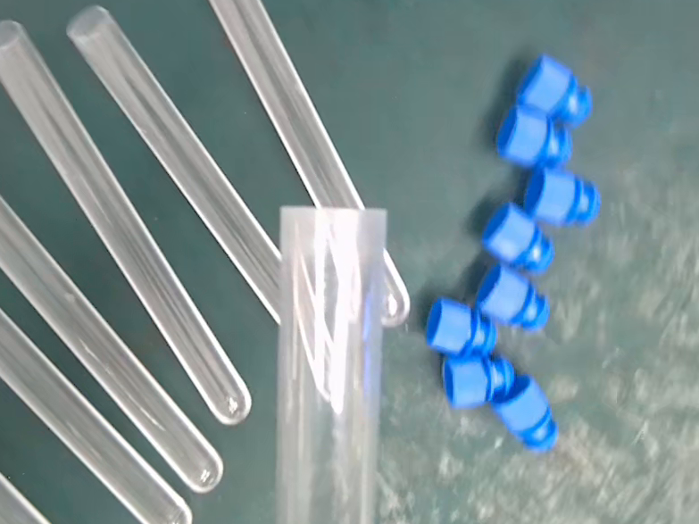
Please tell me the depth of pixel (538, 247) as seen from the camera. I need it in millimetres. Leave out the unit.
195
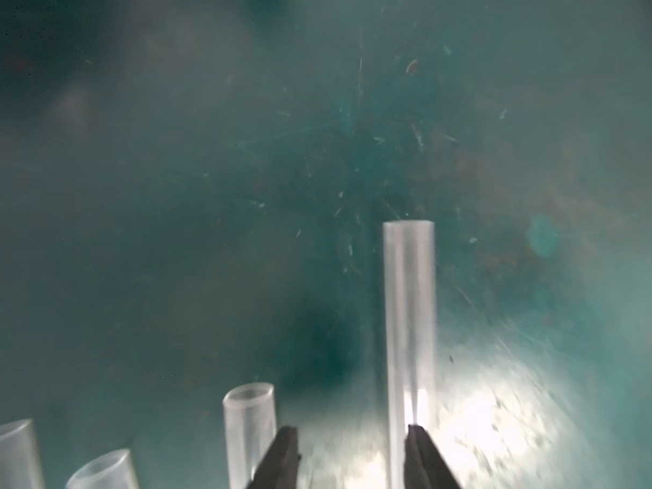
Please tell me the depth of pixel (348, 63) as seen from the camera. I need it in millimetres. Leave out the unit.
123
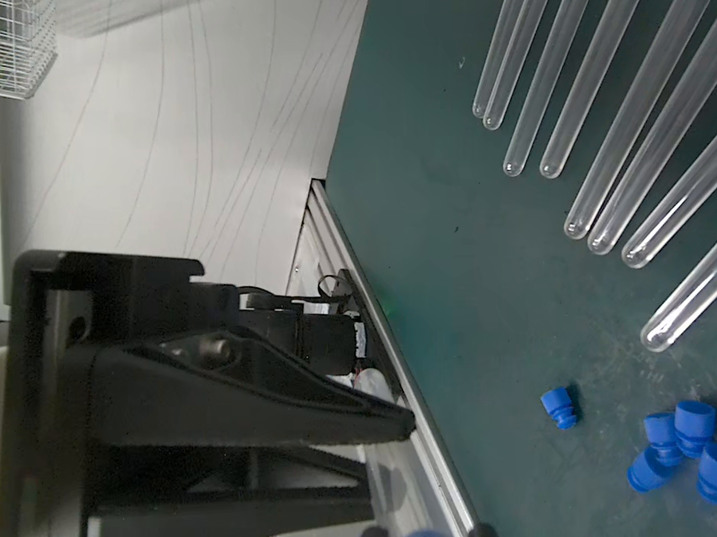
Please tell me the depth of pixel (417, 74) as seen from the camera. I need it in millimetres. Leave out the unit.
497
